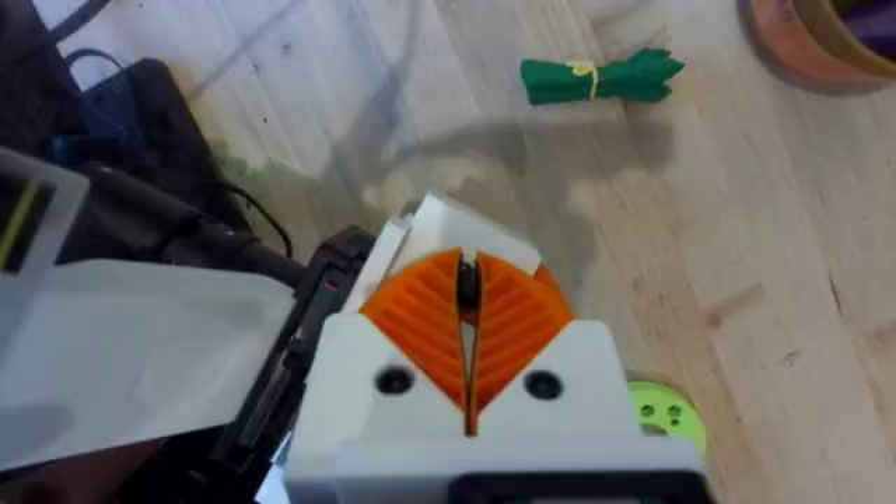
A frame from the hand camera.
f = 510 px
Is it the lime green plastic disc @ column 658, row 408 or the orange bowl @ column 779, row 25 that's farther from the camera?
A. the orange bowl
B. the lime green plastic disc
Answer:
B. the lime green plastic disc
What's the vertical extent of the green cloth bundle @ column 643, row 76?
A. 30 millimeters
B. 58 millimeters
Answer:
A. 30 millimeters
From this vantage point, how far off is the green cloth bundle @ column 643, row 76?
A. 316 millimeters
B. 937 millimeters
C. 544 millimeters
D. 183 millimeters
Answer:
A. 316 millimeters
